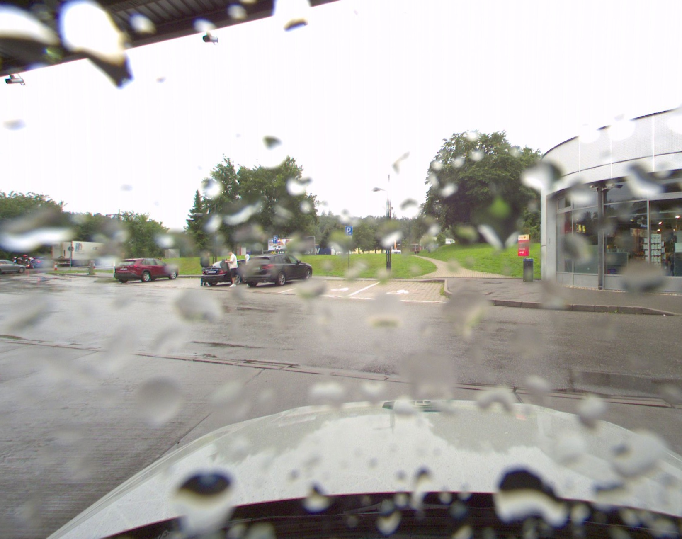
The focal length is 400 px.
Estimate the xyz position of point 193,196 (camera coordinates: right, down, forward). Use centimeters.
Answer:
(-1695, -857, 5104)

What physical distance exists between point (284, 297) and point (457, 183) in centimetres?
2969

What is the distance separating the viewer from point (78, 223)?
8909cm

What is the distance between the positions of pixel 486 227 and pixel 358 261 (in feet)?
80.1

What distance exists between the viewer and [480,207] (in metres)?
47.5

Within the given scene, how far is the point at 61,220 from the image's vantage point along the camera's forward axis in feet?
269

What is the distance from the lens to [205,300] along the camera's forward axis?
24.2m

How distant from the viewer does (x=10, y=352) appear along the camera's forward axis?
291 inches

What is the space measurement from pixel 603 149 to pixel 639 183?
1.78 m

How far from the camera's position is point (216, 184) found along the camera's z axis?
58.7 m

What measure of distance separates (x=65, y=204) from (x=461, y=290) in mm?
88486

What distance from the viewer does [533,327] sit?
7.45m

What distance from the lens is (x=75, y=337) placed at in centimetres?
871

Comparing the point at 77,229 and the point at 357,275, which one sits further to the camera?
the point at 77,229

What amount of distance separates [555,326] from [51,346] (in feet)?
29.6

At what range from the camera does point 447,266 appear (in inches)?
1030

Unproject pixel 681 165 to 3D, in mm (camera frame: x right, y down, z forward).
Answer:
(9852, -2942, 10027)

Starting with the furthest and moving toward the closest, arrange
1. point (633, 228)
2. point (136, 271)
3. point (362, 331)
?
point (136, 271) > point (633, 228) > point (362, 331)

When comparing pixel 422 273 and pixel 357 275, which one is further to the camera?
pixel 357 275

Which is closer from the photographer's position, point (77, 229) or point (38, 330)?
point (38, 330)

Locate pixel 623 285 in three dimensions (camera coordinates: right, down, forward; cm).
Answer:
(928, 55, 1190)

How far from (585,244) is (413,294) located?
10926mm

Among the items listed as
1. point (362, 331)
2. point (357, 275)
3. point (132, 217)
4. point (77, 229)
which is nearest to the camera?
point (362, 331)
